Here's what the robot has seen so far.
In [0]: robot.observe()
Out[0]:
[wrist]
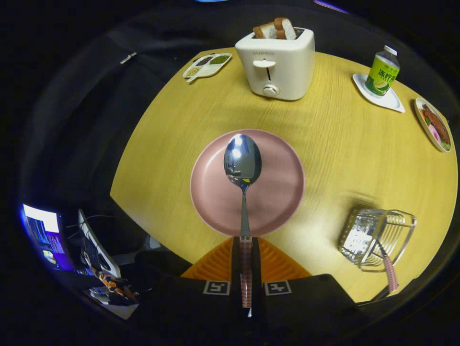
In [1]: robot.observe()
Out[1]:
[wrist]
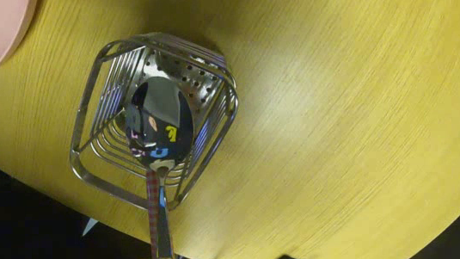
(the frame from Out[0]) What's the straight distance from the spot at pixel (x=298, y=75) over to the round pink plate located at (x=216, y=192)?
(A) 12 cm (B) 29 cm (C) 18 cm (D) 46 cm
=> B
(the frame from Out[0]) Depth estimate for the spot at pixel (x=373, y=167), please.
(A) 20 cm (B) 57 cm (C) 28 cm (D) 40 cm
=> A
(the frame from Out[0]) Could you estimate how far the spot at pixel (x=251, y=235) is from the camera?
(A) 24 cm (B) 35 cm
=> A
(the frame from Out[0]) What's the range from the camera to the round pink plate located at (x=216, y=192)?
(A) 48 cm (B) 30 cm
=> B
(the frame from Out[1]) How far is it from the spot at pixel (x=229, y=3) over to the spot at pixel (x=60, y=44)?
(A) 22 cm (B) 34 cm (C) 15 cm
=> C
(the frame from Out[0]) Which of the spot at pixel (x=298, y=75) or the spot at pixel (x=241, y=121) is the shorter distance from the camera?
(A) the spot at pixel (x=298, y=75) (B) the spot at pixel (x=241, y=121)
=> A
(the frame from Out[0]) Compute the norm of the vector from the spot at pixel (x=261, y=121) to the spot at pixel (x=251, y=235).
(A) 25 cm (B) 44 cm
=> A
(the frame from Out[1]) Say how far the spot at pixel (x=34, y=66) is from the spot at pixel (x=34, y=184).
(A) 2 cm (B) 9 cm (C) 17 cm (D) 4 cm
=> C
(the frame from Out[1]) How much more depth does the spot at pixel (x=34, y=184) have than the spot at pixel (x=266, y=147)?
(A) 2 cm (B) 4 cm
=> B
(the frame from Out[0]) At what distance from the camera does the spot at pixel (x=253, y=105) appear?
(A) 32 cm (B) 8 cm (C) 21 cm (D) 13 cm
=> A
